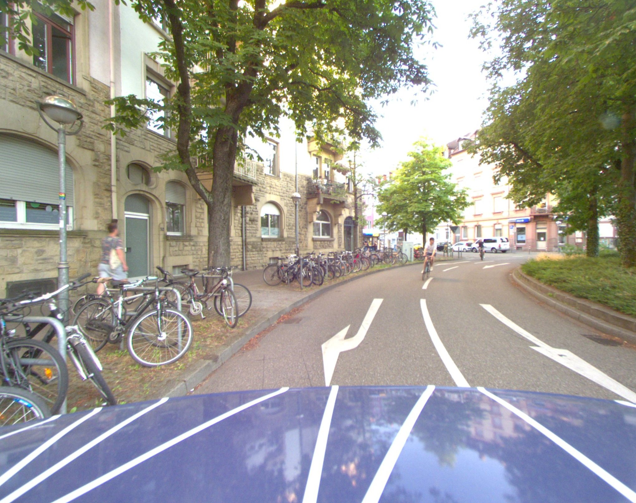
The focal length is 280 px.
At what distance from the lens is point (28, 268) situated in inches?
259

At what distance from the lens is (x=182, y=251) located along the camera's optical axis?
36.0 feet

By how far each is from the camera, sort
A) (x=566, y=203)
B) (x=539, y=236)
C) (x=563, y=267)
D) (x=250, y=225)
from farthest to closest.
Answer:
1. (x=539, y=236)
2. (x=566, y=203)
3. (x=250, y=225)
4. (x=563, y=267)

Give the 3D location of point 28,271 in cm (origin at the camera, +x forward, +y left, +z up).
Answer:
(656, 623, -42)

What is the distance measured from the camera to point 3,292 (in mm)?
6210

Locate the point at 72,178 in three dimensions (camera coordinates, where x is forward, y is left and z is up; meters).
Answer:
(7.49, 6.14, 1.85)

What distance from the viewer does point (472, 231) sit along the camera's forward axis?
42550 mm

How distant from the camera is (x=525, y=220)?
33.9m

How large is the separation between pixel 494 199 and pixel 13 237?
4562 centimetres

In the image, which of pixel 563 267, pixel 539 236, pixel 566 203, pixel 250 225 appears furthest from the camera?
pixel 539 236

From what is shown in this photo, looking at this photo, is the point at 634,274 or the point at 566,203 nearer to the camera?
the point at 634,274

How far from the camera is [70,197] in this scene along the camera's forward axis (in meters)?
7.54

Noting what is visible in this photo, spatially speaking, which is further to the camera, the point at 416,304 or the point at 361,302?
the point at 361,302

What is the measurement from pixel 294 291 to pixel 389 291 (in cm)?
318

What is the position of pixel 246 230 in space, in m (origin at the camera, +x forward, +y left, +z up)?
(14.31, 3.52, 1.07)

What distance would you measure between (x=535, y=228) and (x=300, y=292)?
37.1 m

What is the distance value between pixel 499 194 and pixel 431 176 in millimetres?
22196

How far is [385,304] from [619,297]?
4995mm

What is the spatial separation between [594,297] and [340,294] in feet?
20.9

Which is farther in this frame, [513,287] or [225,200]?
[513,287]

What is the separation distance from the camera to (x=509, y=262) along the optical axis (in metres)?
19.5

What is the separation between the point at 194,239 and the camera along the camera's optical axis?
453 inches

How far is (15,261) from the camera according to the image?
6351mm
